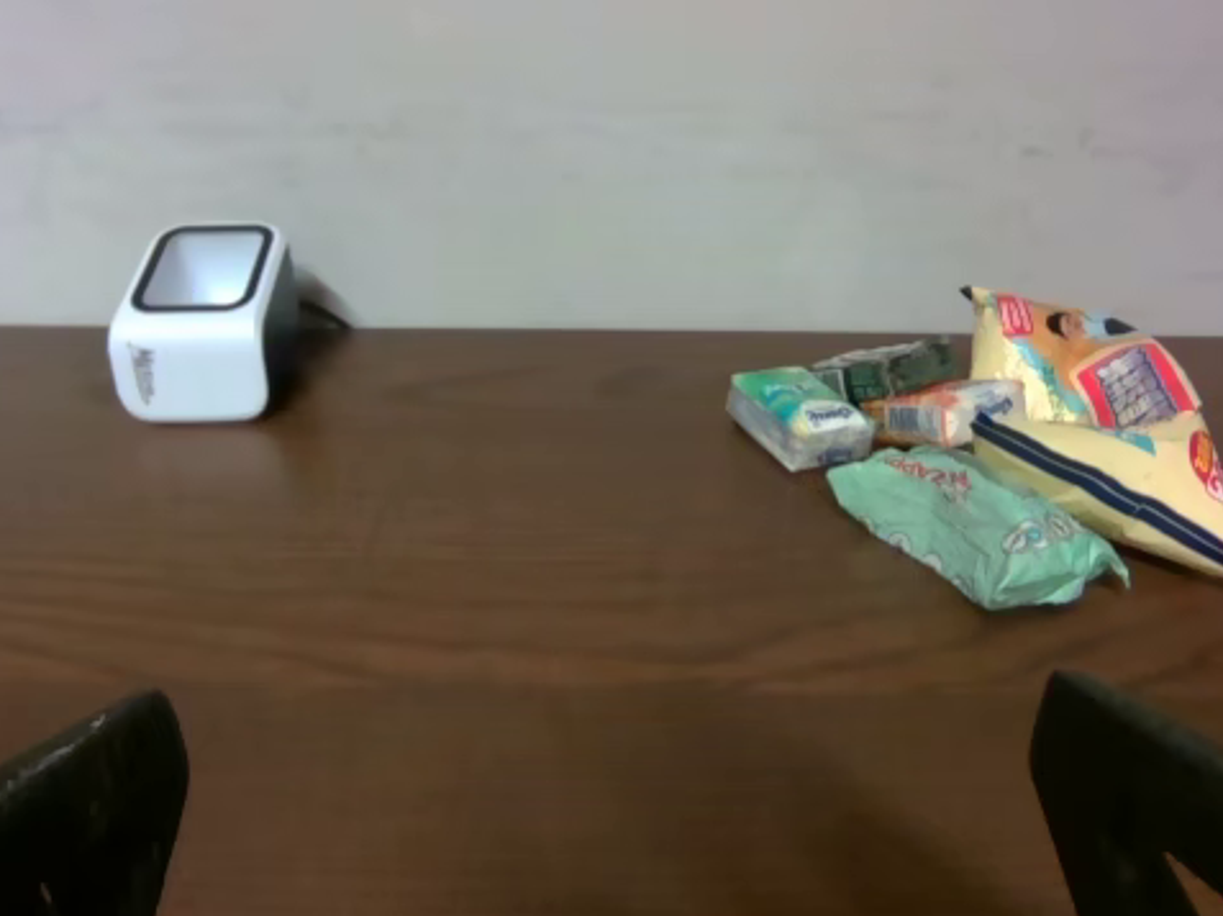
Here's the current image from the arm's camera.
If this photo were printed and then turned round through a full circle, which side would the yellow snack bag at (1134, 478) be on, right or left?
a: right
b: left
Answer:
a
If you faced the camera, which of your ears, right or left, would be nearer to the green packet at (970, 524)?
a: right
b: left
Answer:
b
